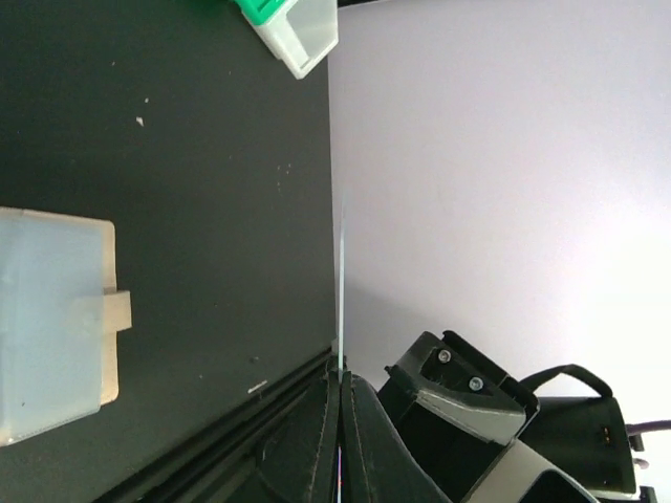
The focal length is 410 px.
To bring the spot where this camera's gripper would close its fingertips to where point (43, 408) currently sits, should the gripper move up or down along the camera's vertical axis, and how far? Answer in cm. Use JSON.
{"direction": "down", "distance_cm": 4.1}

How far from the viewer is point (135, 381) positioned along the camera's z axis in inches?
10.24

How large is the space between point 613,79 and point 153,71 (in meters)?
0.750

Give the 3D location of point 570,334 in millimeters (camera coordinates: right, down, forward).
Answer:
(405, 138, 705)

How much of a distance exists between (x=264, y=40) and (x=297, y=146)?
154 mm

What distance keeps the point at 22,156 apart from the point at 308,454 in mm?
213

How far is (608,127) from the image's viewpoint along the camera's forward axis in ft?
2.286

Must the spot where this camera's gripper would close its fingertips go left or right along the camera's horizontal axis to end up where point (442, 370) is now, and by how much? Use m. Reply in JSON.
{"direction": "right", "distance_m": 0.055}

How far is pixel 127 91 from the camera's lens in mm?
262

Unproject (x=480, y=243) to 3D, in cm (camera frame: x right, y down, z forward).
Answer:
(26.3, -2.1, 74.8)

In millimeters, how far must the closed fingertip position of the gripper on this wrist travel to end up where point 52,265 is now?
181

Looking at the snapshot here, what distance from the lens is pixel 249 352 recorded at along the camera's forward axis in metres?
0.414

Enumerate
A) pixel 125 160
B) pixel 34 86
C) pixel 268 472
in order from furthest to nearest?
1. pixel 125 160
2. pixel 34 86
3. pixel 268 472

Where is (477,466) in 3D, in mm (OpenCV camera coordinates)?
(69, 103, 199)

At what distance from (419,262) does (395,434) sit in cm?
72.8

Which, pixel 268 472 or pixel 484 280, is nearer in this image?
pixel 268 472

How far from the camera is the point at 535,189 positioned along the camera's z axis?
726 mm

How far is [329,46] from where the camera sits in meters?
0.500

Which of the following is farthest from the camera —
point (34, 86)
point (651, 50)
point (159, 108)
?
point (651, 50)

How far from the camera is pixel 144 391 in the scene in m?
0.267

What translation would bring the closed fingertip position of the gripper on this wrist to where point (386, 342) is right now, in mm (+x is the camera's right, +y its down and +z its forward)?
(95, 134, 694)

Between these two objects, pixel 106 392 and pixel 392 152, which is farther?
pixel 392 152

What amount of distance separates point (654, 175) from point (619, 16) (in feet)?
0.925

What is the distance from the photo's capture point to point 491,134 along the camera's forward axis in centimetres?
74.8

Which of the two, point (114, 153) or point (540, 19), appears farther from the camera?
point (540, 19)

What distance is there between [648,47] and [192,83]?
2.497ft

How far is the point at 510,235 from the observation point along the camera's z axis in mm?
735
